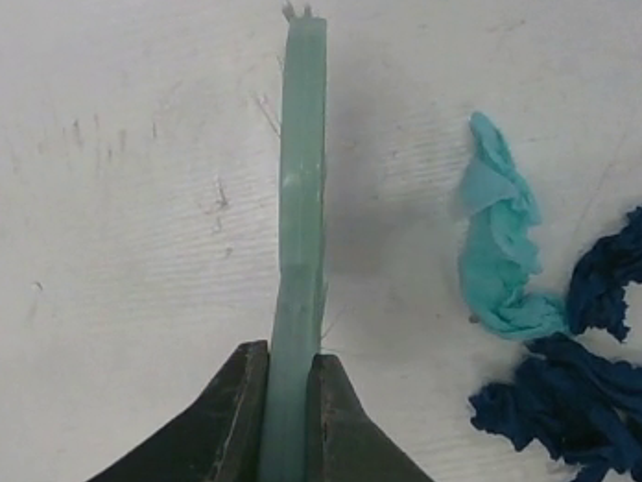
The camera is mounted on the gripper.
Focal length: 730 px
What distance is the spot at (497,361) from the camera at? 31.1 cm
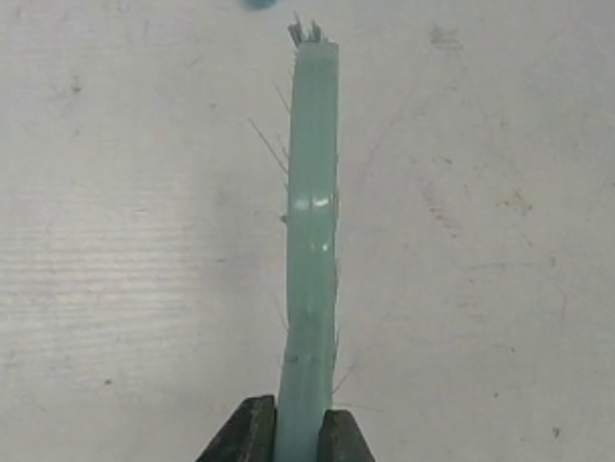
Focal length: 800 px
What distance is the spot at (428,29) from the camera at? 44.0 cm
